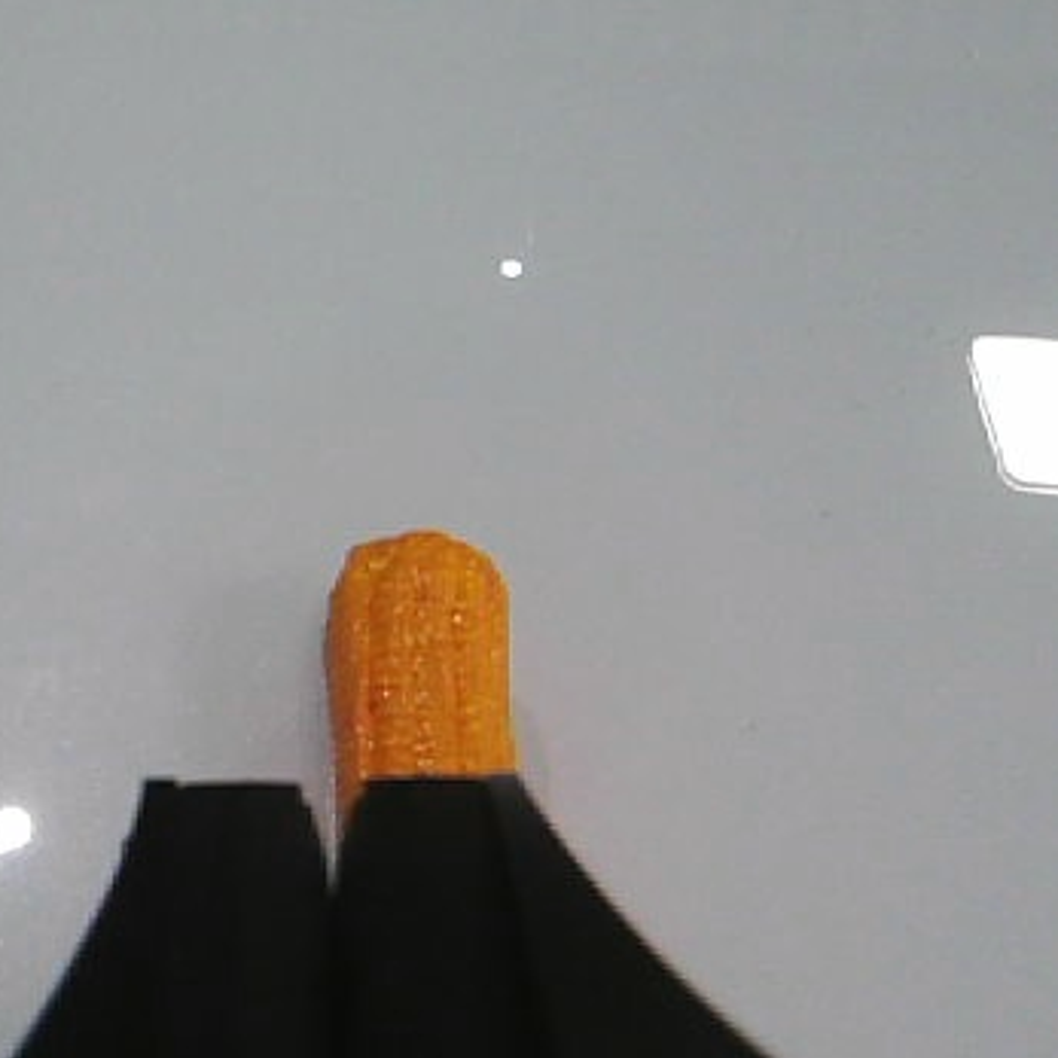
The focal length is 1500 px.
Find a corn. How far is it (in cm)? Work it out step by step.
Pixel: (419, 620)
Endpoints: (331, 682), (507, 674)
Span in pixels = √((507 - 331)² + (682 - 674)²) = 176 px
Real span ≈ 4.2 cm
Distance = focal length × real span / span in pixels = 1500 × 4.2 / 176 = 35.8 cm
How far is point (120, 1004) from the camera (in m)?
0.09
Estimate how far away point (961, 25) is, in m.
0.65
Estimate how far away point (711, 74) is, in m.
0.62
